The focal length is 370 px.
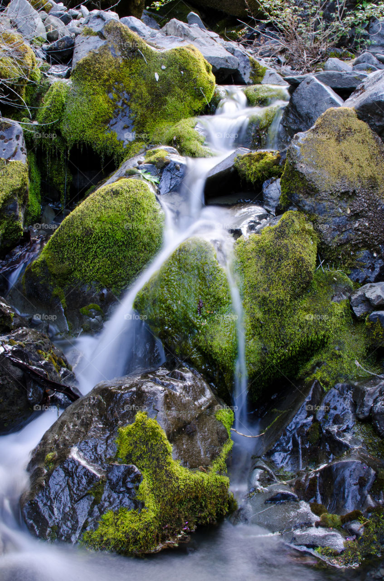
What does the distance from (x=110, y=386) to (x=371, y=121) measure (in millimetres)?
4625

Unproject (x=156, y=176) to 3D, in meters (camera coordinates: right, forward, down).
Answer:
(-0.56, 5.84, -1.79)

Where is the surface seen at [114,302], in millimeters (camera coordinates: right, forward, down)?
(-1073, 5125, 173)

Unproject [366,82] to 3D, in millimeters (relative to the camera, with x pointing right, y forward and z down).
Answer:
(2659, 5656, -3175)

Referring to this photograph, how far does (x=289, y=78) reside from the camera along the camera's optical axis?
267 inches

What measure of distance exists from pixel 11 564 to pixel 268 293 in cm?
321

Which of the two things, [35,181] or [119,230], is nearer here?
[119,230]

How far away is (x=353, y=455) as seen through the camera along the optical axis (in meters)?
3.09

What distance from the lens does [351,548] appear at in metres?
2.54

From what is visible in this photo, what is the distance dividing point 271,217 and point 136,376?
2745 mm

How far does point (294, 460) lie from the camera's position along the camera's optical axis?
11.3ft

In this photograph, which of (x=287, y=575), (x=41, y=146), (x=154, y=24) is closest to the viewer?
(x=287, y=575)

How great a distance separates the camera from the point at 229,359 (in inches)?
156

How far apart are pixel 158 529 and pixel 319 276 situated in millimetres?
3083

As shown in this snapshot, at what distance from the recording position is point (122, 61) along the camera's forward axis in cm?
743

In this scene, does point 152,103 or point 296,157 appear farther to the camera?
point 152,103

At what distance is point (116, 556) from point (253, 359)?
2.12 metres

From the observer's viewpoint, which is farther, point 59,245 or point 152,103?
point 152,103

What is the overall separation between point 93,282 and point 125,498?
3.05m

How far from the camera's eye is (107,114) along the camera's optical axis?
7230 millimetres

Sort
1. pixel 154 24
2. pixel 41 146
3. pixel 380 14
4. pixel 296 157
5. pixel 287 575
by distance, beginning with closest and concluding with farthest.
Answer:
pixel 287 575, pixel 296 157, pixel 41 146, pixel 380 14, pixel 154 24

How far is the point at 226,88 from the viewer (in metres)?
8.88

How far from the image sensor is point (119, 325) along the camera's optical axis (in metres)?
4.89
